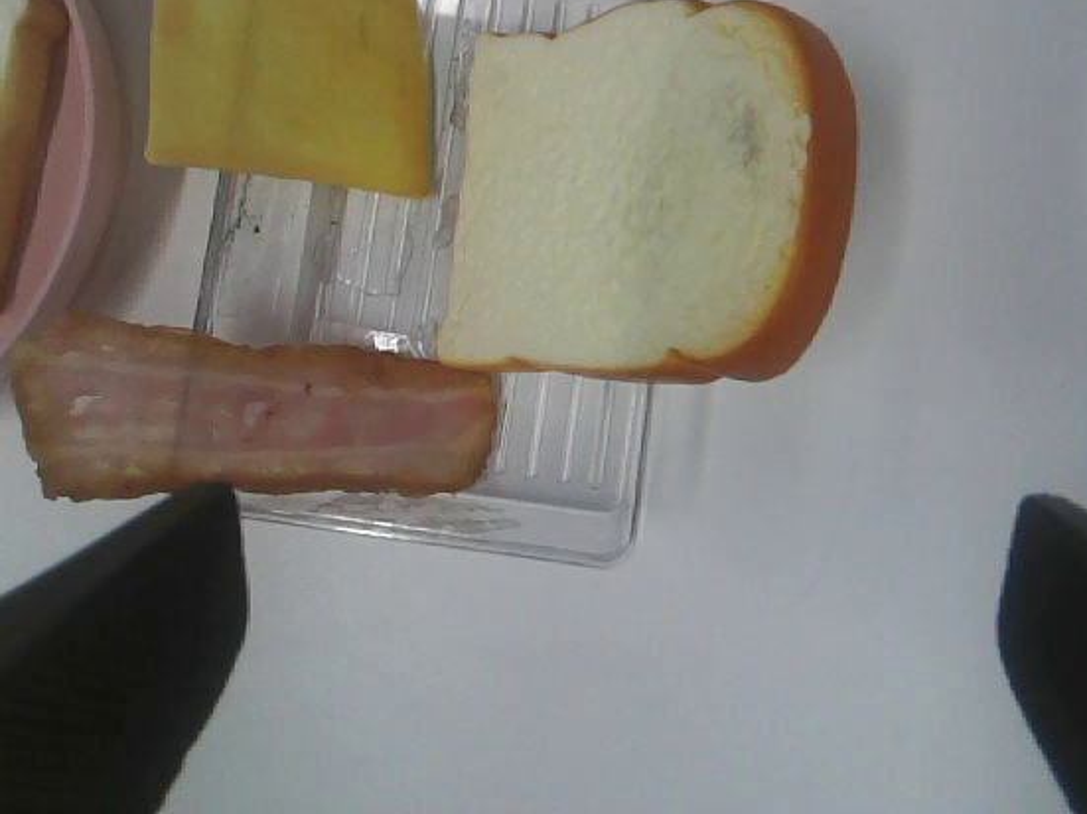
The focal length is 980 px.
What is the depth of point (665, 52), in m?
0.27
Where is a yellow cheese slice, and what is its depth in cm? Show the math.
Location: (287, 54)
Opposite edges: (154, 20), (424, 56)
Size in pixels = √((424 - 154)² + (56 - 20)²) = 272 px
Physical size ≈ 8.8 cm
Depth = focal length × physical size / size in pixels = 980 × 8.8 / 272 = 31.7 cm
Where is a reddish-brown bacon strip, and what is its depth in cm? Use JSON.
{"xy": [133, 410], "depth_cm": 26.6}
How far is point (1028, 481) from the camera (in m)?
0.32
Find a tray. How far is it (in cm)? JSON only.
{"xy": [318, 263], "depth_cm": 33.5}
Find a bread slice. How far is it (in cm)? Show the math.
Location: (659, 182)
Opposite edges: (638, 376), (664, 0)
Size in pixels = √((664 - 638)² + (376 - 0)²) = 377 px
Physical size ≈ 10.6 cm
Depth = focal length × physical size / size in pixels = 980 × 10.6 / 377 = 27.6 cm
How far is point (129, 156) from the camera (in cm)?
34.1
